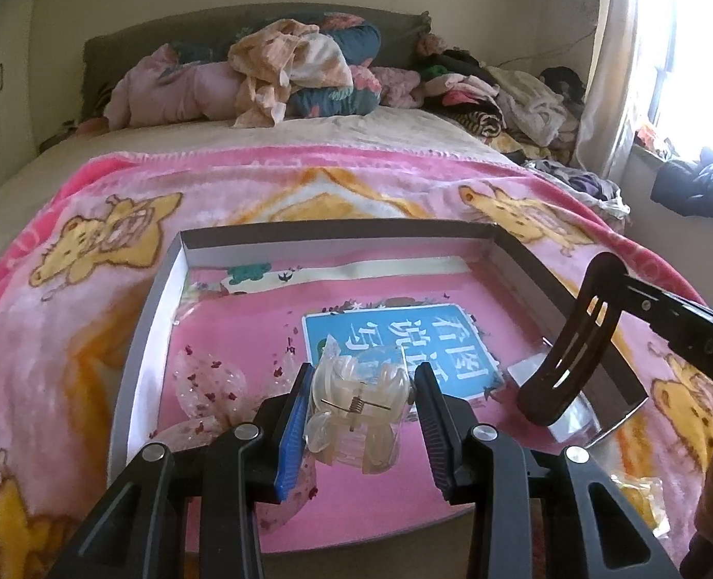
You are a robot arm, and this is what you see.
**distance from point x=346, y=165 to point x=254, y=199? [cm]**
18.4

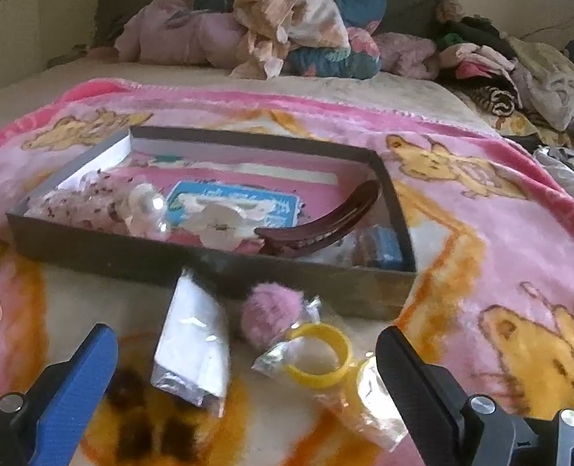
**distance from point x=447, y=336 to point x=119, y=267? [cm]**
22.1

